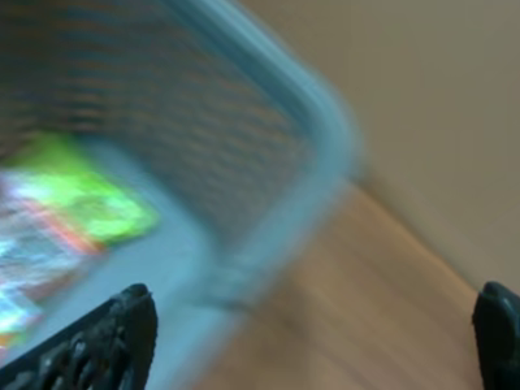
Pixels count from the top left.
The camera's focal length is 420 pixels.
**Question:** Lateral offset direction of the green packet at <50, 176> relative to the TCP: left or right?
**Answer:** Left.

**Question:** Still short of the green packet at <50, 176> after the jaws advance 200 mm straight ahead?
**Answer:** Yep.

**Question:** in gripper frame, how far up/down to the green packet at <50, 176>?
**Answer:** Down by 132 mm.

